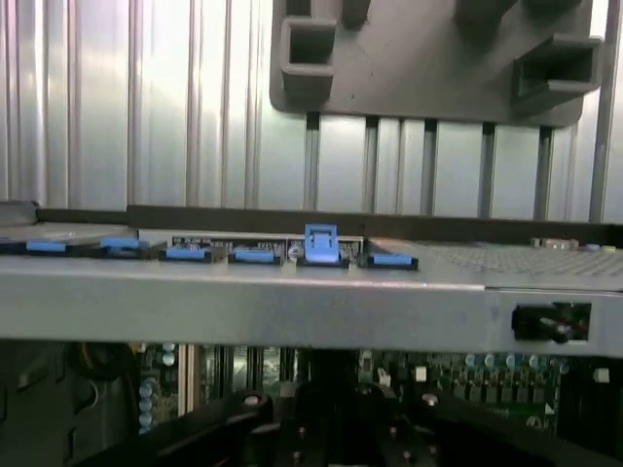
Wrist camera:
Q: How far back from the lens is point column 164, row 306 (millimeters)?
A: 91 millimeters
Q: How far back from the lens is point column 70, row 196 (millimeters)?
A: 251 millimeters
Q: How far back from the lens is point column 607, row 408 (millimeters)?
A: 250 millimeters
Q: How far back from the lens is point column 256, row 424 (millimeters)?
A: 96 millimeters
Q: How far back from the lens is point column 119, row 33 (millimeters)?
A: 247 millimeters
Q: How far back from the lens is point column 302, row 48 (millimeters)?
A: 227 millimeters
